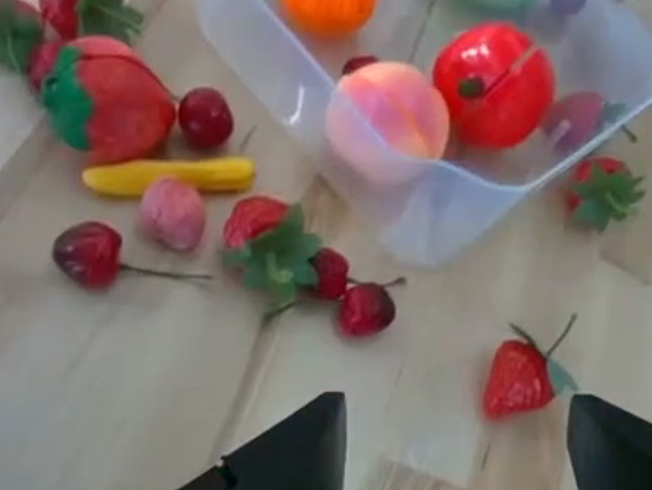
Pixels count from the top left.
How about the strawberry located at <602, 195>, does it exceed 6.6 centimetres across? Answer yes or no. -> No.
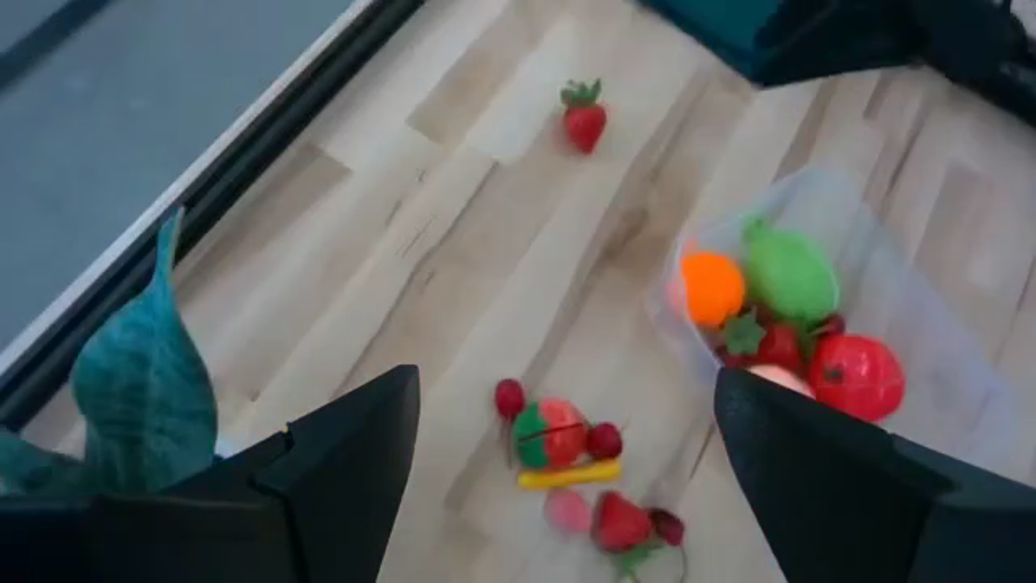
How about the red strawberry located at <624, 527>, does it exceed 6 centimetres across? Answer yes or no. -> No.
